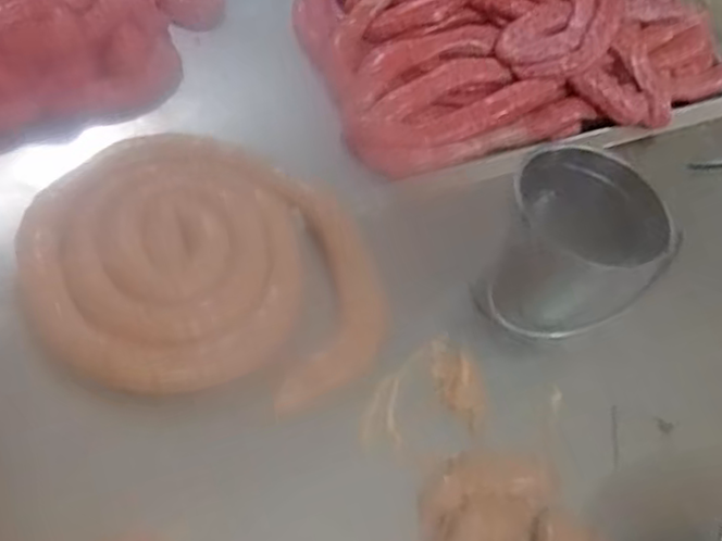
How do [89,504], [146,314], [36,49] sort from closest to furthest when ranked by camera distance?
[89,504], [146,314], [36,49]

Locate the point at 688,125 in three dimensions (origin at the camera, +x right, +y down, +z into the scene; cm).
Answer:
(37.4, -16.7, 96.1)

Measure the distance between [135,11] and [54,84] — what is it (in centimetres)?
13.0

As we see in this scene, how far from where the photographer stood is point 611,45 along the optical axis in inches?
35.92

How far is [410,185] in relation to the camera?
791 millimetres

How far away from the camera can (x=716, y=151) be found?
0.949 m

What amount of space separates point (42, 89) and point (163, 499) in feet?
1.508

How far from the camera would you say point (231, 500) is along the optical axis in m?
0.567

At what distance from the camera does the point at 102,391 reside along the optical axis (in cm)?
56.9

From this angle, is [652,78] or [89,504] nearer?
[89,504]

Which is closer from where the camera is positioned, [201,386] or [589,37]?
[201,386]

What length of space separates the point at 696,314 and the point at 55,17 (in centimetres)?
74.7

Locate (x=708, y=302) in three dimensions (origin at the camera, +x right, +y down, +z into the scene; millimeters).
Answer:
(357, 38, 853)

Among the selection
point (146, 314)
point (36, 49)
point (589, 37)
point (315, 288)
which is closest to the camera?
point (146, 314)

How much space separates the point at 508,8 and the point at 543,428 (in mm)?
490

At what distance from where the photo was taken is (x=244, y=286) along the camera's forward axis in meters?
0.633

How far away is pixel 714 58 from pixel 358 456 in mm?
724

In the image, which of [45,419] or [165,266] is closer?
[45,419]

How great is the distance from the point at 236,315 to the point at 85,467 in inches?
7.04

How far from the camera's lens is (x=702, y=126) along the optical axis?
96.5 cm

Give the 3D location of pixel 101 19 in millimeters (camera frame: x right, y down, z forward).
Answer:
(-284, -273, 772)

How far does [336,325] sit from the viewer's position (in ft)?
2.125

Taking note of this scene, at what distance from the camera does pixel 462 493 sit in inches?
23.43
